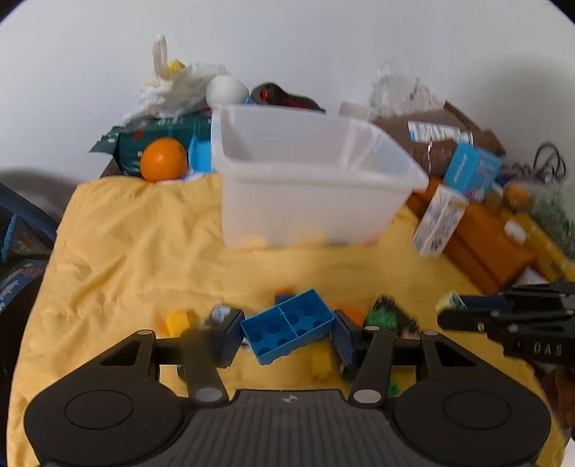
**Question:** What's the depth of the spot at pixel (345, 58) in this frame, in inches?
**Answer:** around 21.7 inches

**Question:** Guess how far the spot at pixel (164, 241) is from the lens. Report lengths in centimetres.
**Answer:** around 31.2 centimetres

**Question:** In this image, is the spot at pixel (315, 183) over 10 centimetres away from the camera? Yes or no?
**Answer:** yes

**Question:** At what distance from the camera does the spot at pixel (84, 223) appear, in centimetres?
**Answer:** around 28.8 centimetres

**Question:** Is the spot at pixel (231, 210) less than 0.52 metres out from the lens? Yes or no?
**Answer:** yes

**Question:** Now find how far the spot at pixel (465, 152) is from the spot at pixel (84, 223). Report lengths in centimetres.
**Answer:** around 62.6 centimetres

